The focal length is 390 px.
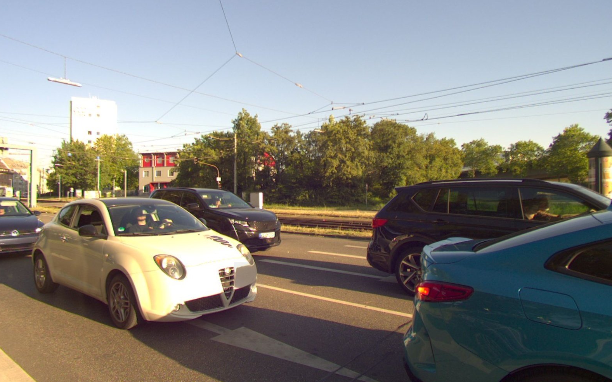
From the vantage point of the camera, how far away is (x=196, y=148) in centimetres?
6351

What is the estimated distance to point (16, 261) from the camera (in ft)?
27.5

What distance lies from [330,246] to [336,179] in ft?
129

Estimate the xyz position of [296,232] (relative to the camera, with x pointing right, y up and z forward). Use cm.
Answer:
(-37, -155, 1491)

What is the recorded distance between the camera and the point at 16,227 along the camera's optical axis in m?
8.51

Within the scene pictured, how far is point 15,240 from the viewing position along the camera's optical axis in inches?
331

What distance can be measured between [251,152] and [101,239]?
195 feet

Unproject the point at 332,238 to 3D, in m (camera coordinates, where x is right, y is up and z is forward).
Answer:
(0.94, -1.63, 13.77)

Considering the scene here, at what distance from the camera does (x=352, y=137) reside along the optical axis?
46719mm

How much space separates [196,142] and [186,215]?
61559 millimetres

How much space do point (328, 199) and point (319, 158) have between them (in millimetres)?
6167

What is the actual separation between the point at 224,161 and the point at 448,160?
3734 cm

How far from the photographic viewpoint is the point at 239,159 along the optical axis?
6319 centimetres

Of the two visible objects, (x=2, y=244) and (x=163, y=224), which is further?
(x=2, y=244)

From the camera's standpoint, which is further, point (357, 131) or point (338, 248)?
point (357, 131)

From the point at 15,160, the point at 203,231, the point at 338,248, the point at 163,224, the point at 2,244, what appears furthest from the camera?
the point at 15,160

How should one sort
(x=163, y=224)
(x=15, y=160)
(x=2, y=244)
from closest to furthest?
1. (x=163, y=224)
2. (x=2, y=244)
3. (x=15, y=160)

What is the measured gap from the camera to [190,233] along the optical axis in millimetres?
4891

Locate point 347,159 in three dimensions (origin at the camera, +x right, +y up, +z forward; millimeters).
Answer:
(5179, 3797, 48434)

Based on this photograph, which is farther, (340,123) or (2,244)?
(340,123)

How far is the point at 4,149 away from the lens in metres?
34.5

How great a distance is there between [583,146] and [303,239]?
265 ft

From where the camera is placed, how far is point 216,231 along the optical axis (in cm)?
525
